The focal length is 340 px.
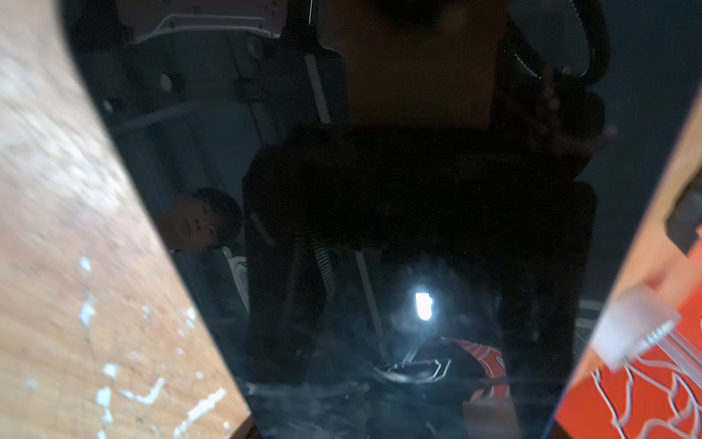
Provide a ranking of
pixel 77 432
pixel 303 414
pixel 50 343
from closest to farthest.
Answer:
1. pixel 303 414
2. pixel 50 343
3. pixel 77 432

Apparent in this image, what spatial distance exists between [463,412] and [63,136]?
0.10m

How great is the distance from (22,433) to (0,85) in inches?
5.15

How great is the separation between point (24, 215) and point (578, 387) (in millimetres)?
859

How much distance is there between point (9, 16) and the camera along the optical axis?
0.07 meters

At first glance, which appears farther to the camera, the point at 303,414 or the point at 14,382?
the point at 14,382

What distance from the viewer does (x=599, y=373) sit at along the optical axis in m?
0.66

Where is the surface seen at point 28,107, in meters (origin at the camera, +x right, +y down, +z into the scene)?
(-0.066, -0.021, 0.082)

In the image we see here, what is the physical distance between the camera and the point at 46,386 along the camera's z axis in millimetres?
133

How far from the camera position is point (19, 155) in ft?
0.28

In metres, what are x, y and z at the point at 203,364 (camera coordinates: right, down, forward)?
(-0.063, 0.059, 0.156)

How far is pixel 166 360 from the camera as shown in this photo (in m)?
0.15

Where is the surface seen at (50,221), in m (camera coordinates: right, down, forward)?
(-0.075, 0.001, 0.098)

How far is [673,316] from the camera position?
32.1 centimetres

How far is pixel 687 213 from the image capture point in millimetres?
228

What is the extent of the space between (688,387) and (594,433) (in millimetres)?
208

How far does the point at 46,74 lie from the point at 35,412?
0.12 meters

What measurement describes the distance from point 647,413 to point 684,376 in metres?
0.11

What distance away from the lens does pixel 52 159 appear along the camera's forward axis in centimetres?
9.0

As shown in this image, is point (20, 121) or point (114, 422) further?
point (114, 422)

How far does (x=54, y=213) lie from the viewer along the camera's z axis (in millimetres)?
97

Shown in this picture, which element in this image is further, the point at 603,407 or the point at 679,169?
the point at 603,407

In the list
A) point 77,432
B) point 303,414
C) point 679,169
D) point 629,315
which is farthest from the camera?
point 629,315
